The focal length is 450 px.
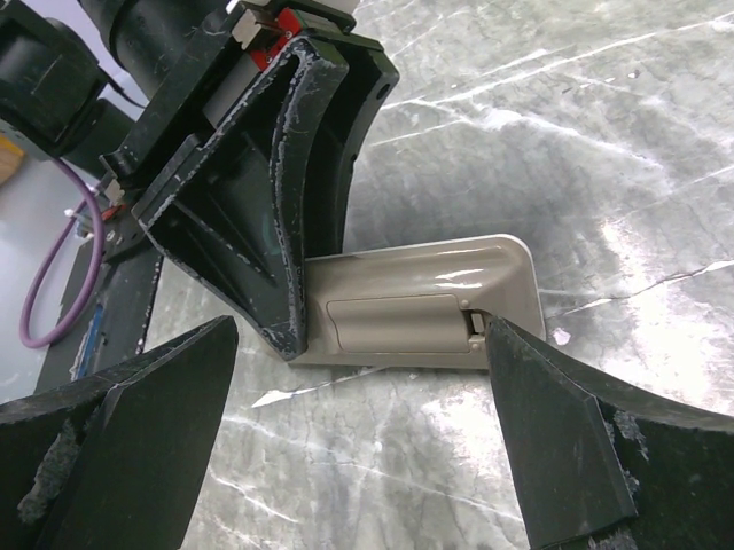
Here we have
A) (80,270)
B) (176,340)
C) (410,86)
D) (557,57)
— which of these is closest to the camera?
(176,340)

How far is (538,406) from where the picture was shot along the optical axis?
0.10 meters

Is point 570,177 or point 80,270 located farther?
point 80,270

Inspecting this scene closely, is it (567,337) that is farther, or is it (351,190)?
(351,190)

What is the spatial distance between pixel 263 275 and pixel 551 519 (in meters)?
0.13

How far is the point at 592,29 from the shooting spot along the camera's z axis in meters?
0.23

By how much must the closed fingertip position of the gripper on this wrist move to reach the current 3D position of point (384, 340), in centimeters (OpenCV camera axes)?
(0.9, 0.8, 2.3)

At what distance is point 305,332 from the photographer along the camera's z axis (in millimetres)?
186

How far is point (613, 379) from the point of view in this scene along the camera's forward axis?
3.62 inches

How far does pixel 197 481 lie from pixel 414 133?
209mm

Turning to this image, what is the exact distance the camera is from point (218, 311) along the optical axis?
0.28 metres

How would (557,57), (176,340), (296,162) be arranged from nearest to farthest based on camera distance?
(176,340), (296,162), (557,57)

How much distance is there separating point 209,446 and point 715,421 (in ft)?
0.39

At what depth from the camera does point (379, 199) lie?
25.1 centimetres

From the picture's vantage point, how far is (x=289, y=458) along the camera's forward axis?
203mm

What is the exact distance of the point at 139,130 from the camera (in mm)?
155

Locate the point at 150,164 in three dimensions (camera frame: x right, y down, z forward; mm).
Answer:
(-81, -39, 162)

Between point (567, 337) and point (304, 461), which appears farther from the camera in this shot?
point (304, 461)

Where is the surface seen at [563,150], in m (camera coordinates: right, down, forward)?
(0.085, -0.055, 0.203)

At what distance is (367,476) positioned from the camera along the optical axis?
18.1cm

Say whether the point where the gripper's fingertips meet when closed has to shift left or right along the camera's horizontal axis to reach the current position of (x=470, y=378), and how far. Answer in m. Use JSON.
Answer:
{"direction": "right", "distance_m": 0.043}

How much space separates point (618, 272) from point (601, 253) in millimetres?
10

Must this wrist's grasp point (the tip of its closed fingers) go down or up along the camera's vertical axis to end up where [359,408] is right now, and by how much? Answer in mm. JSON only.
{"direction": "down", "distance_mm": 41}

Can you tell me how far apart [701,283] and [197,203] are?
0.589ft

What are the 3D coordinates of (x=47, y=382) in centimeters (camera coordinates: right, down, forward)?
(-24.9, 8.3, 33.9)

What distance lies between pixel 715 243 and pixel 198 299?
0.28 metres

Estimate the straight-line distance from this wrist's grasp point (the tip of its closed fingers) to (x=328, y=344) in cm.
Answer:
4.2
